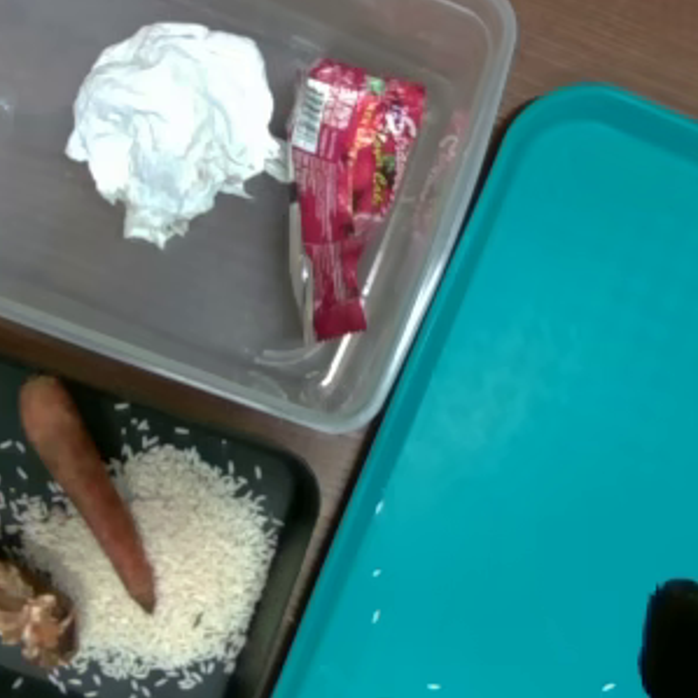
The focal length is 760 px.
- After mirroring the image left-to-right, would the glossy red-and-white wrapper at pixel (351,180) sit to the left or right of the smooth brown sausage at pixel (89,491)? Answer in JSON.
- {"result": "left"}
- If the glossy red-and-white wrapper at pixel (351,180) and the smooth brown sausage at pixel (89,491) were both pushed rightward across the camera's view, which of the smooth brown sausage at pixel (89,491) or the glossy red-and-white wrapper at pixel (351,180) would be in the lead? Answer in JSON.
- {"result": "the glossy red-and-white wrapper"}
- Picture a shutter sliding down over the image from the top. Which gets covered first: the smooth brown sausage at pixel (89,491) or the glossy red-and-white wrapper at pixel (351,180)? Answer in JSON.
- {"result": "the glossy red-and-white wrapper"}
- If the robot turns its camera a little to the right, does the crumpled white napkin at pixel (169,124) move toward the middle of the view? Answer in JSON.
- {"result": "no"}
- Hit the crumpled white napkin at pixel (169,124) sideways toward the nearest side edge of the frame. Which way is that, right or left? Answer in JSON.
- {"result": "left"}
